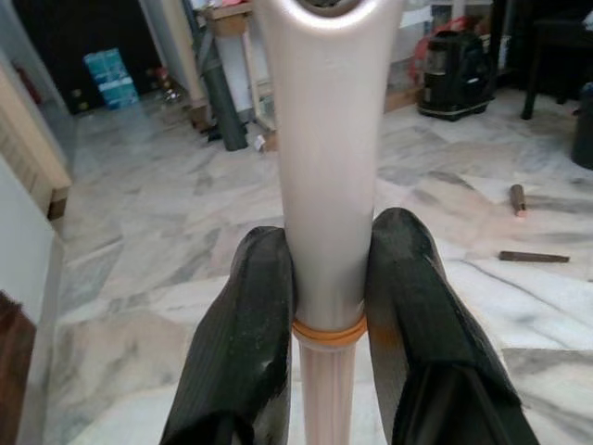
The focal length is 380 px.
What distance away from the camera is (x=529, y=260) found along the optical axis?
3.623ft

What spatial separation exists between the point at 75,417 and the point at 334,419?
106.4 centimetres

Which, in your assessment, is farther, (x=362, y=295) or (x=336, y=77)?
(x=362, y=295)

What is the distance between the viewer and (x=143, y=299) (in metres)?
1.265

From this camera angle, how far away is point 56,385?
1.035 meters

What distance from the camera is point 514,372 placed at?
0.857 m

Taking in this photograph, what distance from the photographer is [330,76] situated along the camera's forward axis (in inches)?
2.47

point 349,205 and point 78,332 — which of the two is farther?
point 78,332

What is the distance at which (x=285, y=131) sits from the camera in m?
0.071

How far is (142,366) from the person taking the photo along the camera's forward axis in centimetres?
103.3

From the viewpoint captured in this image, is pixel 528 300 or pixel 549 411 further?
pixel 528 300

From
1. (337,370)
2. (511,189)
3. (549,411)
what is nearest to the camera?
(337,370)

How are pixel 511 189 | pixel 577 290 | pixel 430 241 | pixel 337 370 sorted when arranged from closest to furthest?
pixel 430 241 → pixel 337 370 → pixel 577 290 → pixel 511 189

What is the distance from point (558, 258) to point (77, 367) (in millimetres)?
1412

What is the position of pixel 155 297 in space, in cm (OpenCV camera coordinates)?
(-47.9, 25.2, 126.3)

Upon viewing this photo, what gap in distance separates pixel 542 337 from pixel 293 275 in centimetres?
104.4

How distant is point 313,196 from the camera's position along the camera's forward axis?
7.6 centimetres

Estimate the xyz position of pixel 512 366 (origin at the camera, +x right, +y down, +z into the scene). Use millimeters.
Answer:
(492, 334, 869)

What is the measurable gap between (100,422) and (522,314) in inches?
42.49

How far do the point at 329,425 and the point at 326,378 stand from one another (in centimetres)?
3.3

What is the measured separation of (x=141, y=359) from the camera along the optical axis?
1.056 metres

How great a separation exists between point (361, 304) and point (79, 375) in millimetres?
1202

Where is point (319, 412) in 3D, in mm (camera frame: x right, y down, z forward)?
(7, 66, 131)
